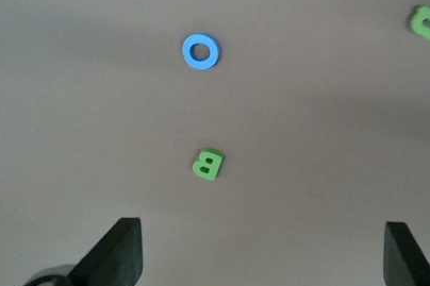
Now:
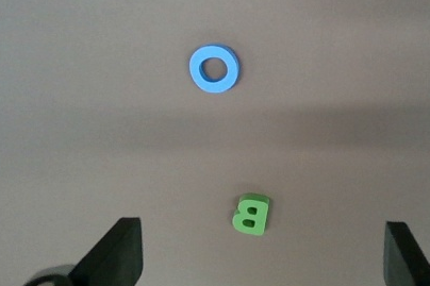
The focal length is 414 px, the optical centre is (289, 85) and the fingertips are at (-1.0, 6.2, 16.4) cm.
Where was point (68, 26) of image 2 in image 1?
out of view
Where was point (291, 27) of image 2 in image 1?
[262, 32]
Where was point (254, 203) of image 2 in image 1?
[211, 155]
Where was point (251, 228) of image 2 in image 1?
[206, 173]
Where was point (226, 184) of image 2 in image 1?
[192, 137]
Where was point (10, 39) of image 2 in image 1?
out of view
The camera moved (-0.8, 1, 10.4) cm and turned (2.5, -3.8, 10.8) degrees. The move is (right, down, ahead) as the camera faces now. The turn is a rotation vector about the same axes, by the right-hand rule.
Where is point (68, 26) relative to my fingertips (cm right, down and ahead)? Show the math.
In image 1: out of view, so can't triangulate
Estimated depth ≈ 27.8 cm
Right of the camera ≈ -15.0 cm
Down from the camera ≈ -4.0 cm
Offset = (right, down, depth) - fingertips = (-15.0, -4.0, 27.8) - (-1.0, 6.2, 16.4) = (-14.0, -10.2, 11.4) cm
Is that point where the fingertips would close? no
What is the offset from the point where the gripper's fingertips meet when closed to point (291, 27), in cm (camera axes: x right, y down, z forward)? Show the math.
In image 1: (262, 32)
Lens distortion: small
With the camera's turn undone = (262, 32) rotated by (-2.5, 3.8, -10.8) degrees = (282, 54)
Disparity in y = 54 - 27 = 27 px
Pixels from centre = 54 - 85 = -31 px
Depth = (focal length · move down - pixels from centre · move ahead) / disparity = (414 · 1 - (-31) · 10.4) / 27 = (414 - (-322.4)) / 27 = 736.4 / 27 = 27.3 cm
Right of the camera = (x - centre x) · depth / focal length = (291 - 289) · 27.3 / 414 = 0.1 cm
Down from the camera = (y - centre y) · depth / focal length = (27 - 85) · 27.3 / 414 = -3.8 cm
Offset = (right, down, depth) - fingertips = (0.1, -3.8, 27.3) - (-1.0, 6.2, 16.4) = (1.1, -10.0, 10.9) cm
Is that point where the fingertips would close? no
